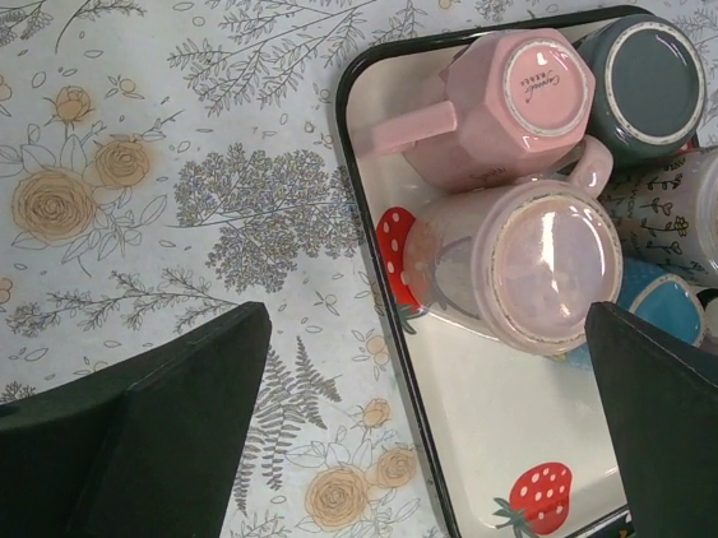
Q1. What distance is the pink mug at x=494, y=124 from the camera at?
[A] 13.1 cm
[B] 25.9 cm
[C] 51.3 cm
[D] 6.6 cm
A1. B

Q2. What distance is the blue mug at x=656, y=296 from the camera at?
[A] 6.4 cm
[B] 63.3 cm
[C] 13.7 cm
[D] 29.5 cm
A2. D

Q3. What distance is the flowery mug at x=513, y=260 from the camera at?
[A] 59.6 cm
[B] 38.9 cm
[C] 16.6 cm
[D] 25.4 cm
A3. D

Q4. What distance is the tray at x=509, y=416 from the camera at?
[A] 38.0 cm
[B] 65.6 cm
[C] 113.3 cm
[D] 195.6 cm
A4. A

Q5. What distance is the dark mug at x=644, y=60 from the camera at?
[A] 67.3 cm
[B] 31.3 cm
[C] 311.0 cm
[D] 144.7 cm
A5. B

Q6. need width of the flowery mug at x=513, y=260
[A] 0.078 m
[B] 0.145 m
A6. A

